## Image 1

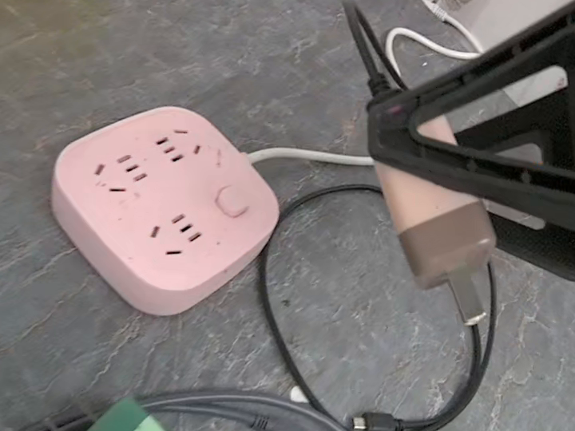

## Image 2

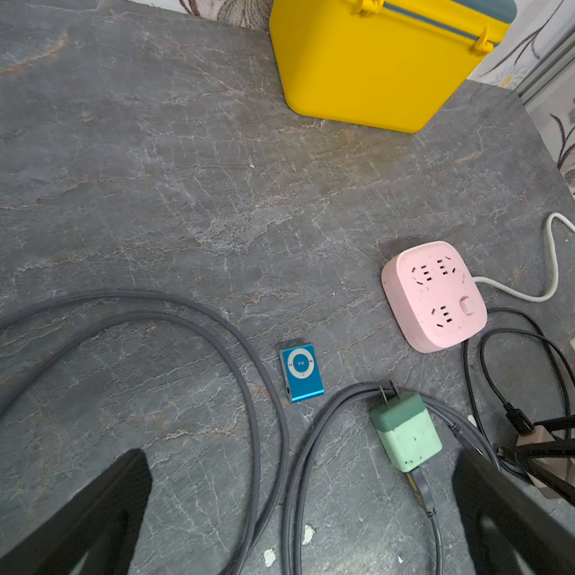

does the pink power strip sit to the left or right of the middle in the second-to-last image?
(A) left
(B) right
A
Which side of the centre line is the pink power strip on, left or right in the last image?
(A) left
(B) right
B
